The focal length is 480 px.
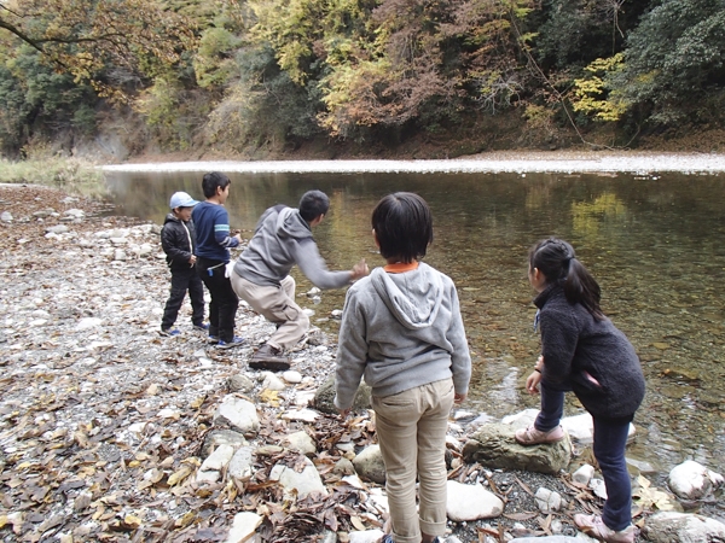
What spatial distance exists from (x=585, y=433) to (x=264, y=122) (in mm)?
33052

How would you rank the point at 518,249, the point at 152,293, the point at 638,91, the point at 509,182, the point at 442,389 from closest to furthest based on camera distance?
the point at 442,389
the point at 152,293
the point at 518,249
the point at 509,182
the point at 638,91

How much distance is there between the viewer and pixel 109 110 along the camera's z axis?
45969mm

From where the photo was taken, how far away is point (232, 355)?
161 inches

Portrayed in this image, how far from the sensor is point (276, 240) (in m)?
3.56

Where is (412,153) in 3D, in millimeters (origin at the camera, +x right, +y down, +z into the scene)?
(2615, -6144, 25281)

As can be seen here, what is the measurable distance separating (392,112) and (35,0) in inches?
607

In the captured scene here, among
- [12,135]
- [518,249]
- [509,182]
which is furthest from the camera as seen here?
[12,135]

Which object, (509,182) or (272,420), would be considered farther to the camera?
(509,182)

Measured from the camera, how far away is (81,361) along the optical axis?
383 centimetres

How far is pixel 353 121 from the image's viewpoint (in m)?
24.9

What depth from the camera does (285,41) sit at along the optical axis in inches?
1110

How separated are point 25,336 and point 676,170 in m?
16.1

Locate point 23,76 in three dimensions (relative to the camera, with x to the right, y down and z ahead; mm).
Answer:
(-30194, -17384, 43188)

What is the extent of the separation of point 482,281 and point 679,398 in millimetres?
2913

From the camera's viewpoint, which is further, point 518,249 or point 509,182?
point 509,182

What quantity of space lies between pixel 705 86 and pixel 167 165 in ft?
103

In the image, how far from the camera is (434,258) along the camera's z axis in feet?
23.9

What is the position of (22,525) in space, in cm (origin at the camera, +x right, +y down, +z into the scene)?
(-145, 108, 206)

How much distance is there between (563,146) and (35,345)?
20.9m

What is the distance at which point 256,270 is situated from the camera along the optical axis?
3.63m

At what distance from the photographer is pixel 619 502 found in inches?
80.8

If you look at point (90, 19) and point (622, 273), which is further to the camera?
point (90, 19)
